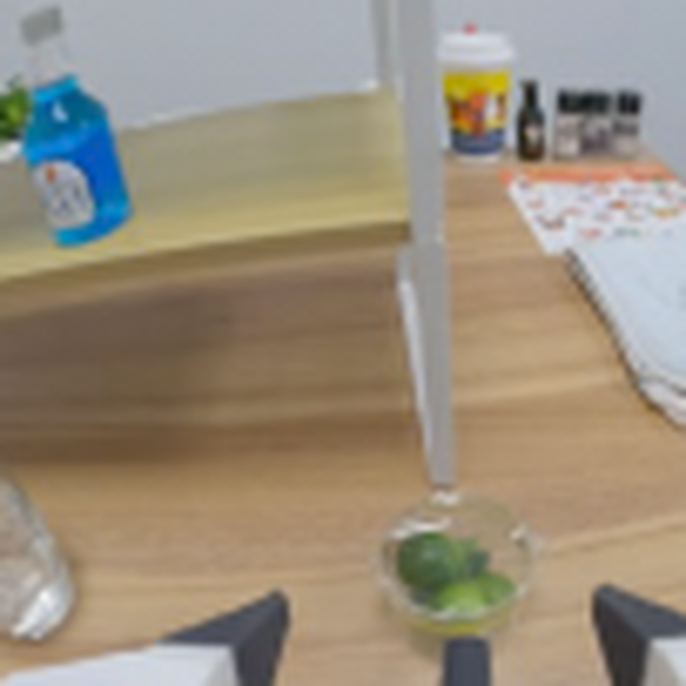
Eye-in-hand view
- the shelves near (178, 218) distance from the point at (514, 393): 9 in.
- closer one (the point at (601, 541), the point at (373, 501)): The point at (601, 541).
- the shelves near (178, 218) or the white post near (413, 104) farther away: The shelves.
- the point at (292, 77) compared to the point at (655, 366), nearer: The point at (655, 366).
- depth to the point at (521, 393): 14 in.
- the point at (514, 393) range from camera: 14 in.
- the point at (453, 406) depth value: 14 in.
